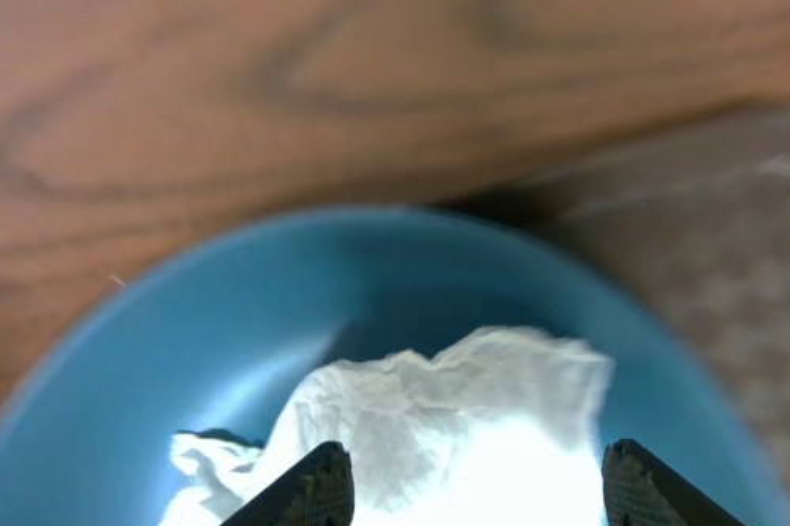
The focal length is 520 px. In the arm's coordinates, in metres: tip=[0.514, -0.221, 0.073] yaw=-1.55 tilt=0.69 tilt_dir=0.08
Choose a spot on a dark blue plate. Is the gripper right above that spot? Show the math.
Dark blue plate: at (358, 284)
Where the gripper would land: (475, 450)
Gap right in the picture ≈ -0.036 m
Gap up in the picture ≈ 0.047 m
Picture right, in the arm's axes = (cos(yaw), sin(yaw)) = (cos(-1.55), sin(-1.55)) = (0.021, -1.000)
Picture up, in the arm's axes = (-sin(yaw), cos(yaw)) = (1.000, 0.021)
Move = gap right * picture right + gap up * picture up = -0.036 * (0.021, -1.000) + 0.047 * (1.000, 0.021) = (0.046, 0.037) m
Target = tip + move = (0.514, -0.221) + (0.046, 0.037) = (0.560, -0.184) m
Distance to move = sqrt(0.046^2 + 0.037^2) = 0.059 m
Lined up (within 0.02 m)? 0.059 >= 0.02, so no
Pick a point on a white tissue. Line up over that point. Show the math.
White tissue: at (463, 426)
Where the gripper would land: (475, 450)
Gap right in the picture ≈ -0.004 m
Gap up in the picture ≈ 0.006 m
Picture right, in the arm's axes = (cos(yaw), sin(yaw)) = (cos(-1.55), sin(-1.55)) = (0.021, -1.000)
Picture up, in the arm's axes = (-sin(yaw), cos(yaw)) = (1.000, 0.021)
Move = gap right * picture right + gap up * picture up = -0.004 * (0.021, -1.000) + 0.006 * (1.000, 0.021) = (0.006, 0.004) m
Target = tip + move = (0.514, -0.221) + (0.006, 0.004) = (0.520, -0.217) m
Distance to move = sqrt(0.006^2 + 0.004^2) = 0.007 m
Lined up already (within 0.02 m)? 0.007 < 0.02, so yes
